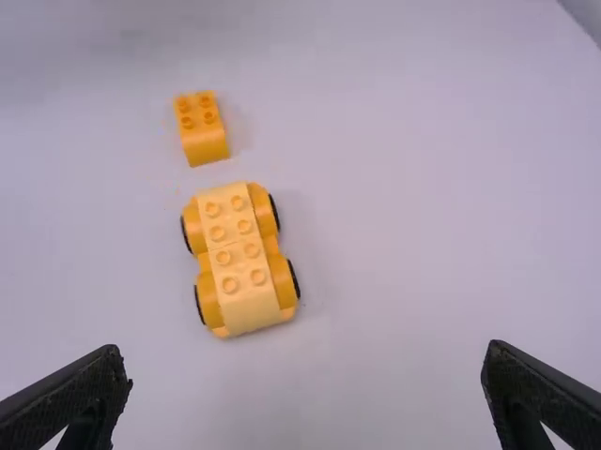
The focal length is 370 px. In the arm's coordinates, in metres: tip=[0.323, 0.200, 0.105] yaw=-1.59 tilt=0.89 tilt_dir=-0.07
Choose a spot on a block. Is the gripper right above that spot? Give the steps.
Block: at (197, 112)
Where the gripper would land: (290, 383)
Offset right in the picture ≈ -0.070 m
Offset up in the picture ≈ 0.184 m
Picture right, in the arm's axes = (cos(yaw), sin(yaw)) = (cos(-1.59), sin(-1.59)) = (-0.019, -1.000)
Picture up, in the arm's axes = (-sin(yaw), cos(yaw)) = (1.000, -0.019)
Move = offset right · picture right + offset up · picture up = -0.070 · (-0.019, -1.000) + 0.184 · (1.000, -0.019) = (0.185, 0.067) m
Goal = tip + move = (0.323, 0.200) + (0.185, 0.067) = (0.508, 0.267) m
Length of the move = √(0.185² + 0.067²) = 0.197 m
Lined up (within 0.02 m)? 0.197 ≥ 0.02, so no
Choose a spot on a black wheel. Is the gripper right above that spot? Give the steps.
Black wheel: at (297, 290)
Where the gripper would land: (290, 383)
Offset right in the picture ≈ 0.003 m
Offset up in the picture ≈ 0.051 m
Picture right, in the arm's axes = (cos(yaw), sin(yaw)) = (cos(-1.59), sin(-1.59)) = (-0.019, -1.000)
Picture up, in the arm's axes = (-sin(yaw), cos(yaw)) = (1.000, -0.019)
Move = offset right · picture right + offset up · picture up = 0.003 · (-0.019, -1.000) + 0.051 · (1.000, -0.019) = (0.051, -0.004) m
Goal = tip + move = (0.323, 0.200) + (0.051, -0.004) = (0.374, 0.196) m
Length of the move = √(0.051² + (-0.004)²) = 0.051 m
Lined up (within 0.02 m)? 0.051 ≥ 0.02, so no
